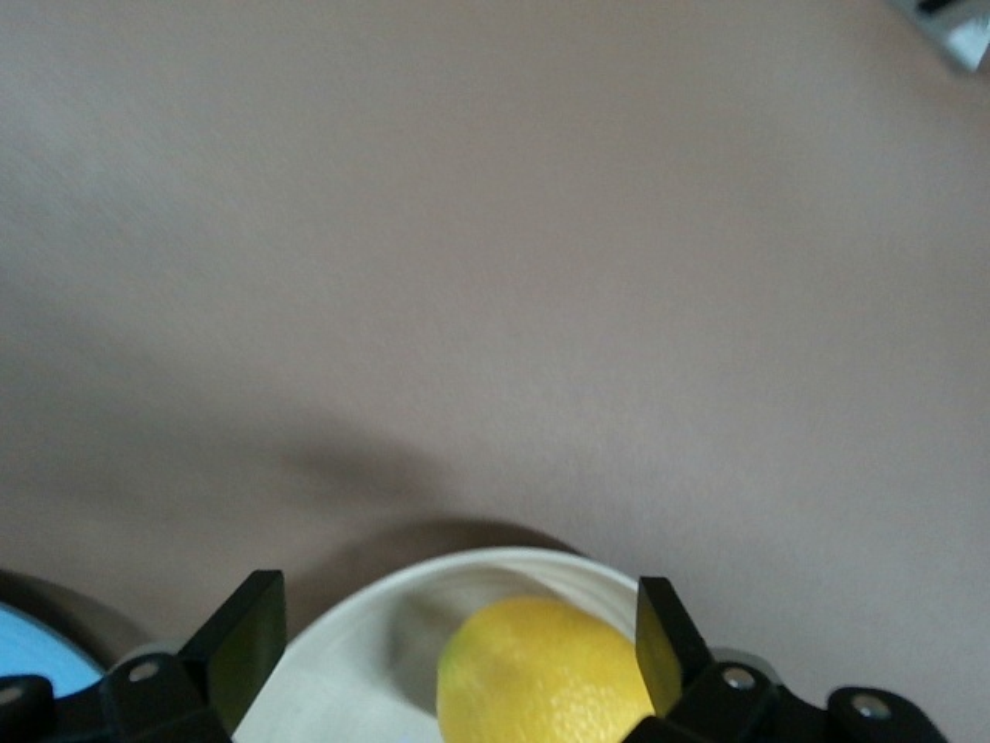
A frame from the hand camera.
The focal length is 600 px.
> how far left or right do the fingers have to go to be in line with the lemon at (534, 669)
0.8 inches to the right
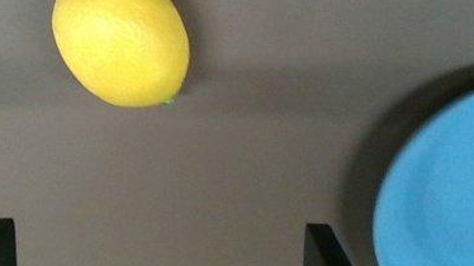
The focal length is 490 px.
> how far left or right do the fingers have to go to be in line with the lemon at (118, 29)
1.0 inches to the left
